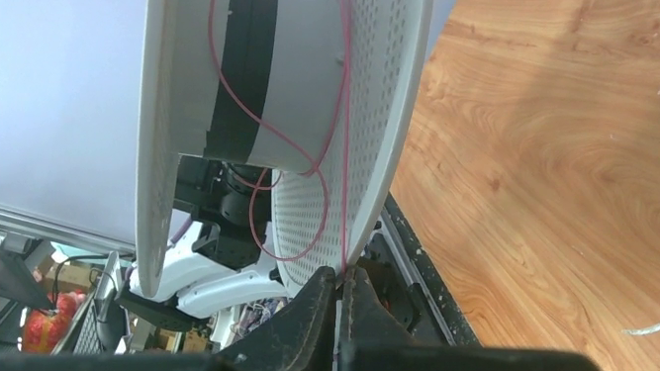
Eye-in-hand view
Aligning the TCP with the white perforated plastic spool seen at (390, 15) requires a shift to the right.
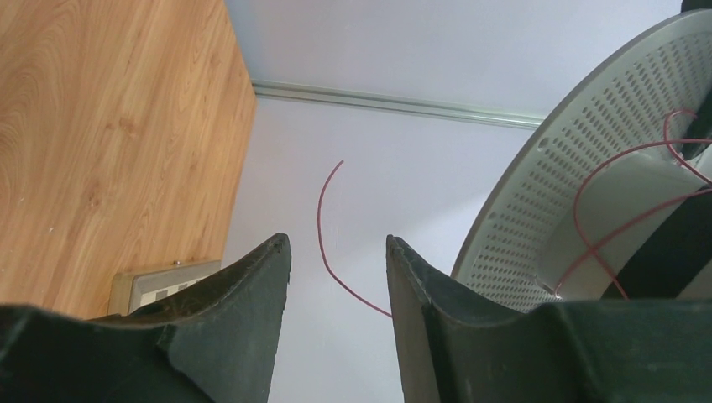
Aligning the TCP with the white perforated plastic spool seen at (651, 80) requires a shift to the right.
